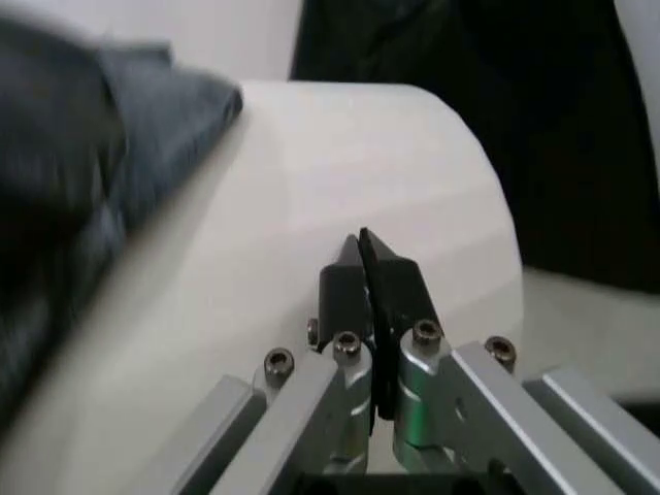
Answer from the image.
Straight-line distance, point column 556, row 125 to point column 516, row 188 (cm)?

5.4

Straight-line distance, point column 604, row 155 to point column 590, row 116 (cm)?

2.7

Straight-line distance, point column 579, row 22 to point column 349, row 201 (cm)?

21.6

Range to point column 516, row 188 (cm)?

30.8

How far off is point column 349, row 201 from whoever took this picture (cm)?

14.1

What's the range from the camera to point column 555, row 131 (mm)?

268

